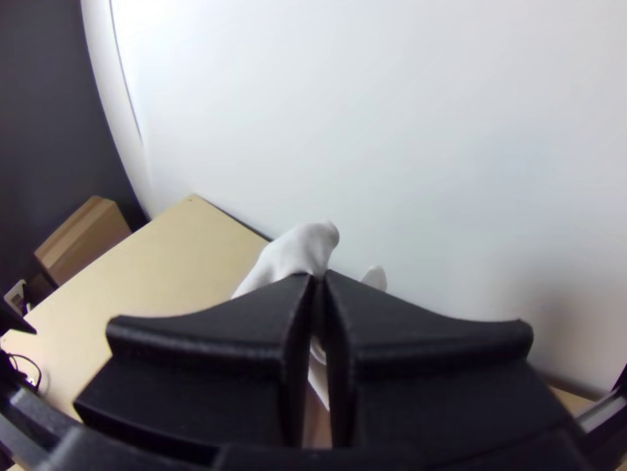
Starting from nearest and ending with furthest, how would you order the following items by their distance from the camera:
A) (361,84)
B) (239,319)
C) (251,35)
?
(239,319), (361,84), (251,35)

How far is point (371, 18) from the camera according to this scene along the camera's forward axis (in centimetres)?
26.1

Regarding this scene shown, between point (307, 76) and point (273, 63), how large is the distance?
6.7cm

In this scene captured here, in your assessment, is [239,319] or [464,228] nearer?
[239,319]

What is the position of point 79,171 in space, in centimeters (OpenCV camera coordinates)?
(-128.9, -30.3, 124.5)

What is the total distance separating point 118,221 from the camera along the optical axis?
131.3 centimetres

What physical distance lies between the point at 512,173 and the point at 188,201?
76.8 cm

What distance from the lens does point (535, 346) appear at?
37.6 cm

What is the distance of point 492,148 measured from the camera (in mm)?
270

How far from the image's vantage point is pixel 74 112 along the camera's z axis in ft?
3.55

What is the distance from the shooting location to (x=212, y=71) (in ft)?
1.56

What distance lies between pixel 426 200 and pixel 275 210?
0.33m

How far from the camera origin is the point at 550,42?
16.2 cm

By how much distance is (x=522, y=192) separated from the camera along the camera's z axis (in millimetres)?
273

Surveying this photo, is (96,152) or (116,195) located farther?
(116,195)

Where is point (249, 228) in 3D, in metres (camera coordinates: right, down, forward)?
(-0.156, -0.017, 0.723)

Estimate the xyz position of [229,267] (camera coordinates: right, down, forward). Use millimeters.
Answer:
(-174, 69, 606)

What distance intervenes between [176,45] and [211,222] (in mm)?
429

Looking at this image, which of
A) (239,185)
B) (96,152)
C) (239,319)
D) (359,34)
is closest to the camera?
(239,319)

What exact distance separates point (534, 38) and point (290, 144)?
380 millimetres

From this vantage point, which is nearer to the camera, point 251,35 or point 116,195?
point 251,35

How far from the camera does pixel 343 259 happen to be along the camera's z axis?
1.833ft

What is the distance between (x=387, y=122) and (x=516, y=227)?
206 millimetres
